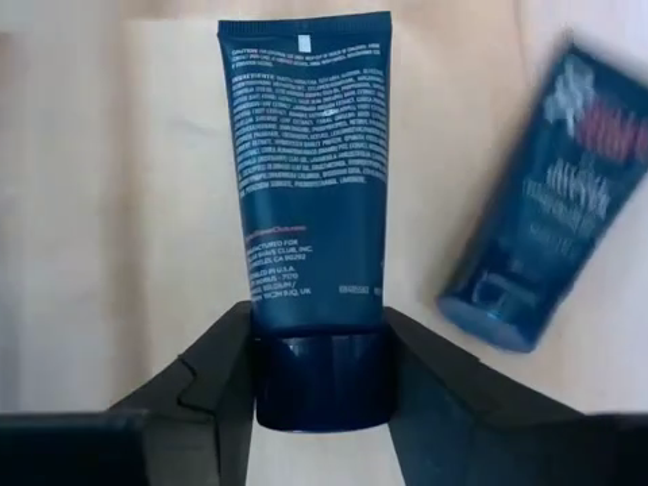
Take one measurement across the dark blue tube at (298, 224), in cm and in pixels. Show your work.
Actual size: about 3.0 cm
Opposite edges: (241, 228), (384, 220)
Size in the image = sqrt((384 - 241)^2 + (228 - 220)^2) = 143 px
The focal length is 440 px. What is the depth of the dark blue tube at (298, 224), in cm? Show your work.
Distance from the camera = focal length * actual size / size in the image = 440 * 3.0 / 143 = 9.2 cm
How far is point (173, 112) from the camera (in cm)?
13.9
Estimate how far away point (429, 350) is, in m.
0.08
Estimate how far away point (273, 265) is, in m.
0.09
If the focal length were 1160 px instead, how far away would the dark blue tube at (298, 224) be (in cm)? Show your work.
Distance from the camera = focal length * actual size / size in the image = 1160 * 3.0 / 143 = 24.3 cm
